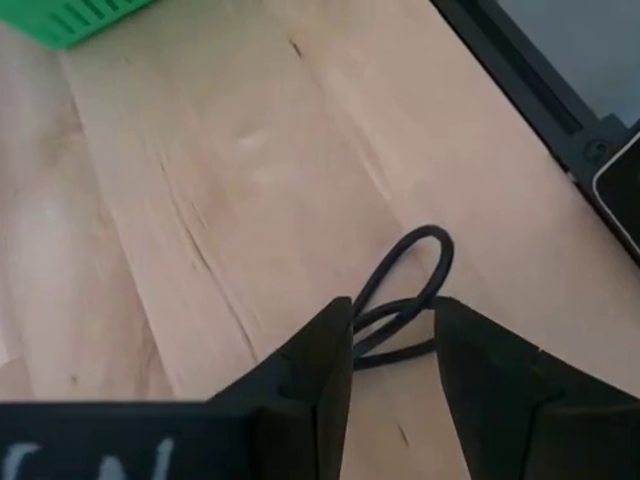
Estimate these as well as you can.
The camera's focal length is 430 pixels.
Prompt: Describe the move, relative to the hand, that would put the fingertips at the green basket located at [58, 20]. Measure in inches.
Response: Roughly 5.2 in to the left, 3.2 in up and 3.9 in forward.

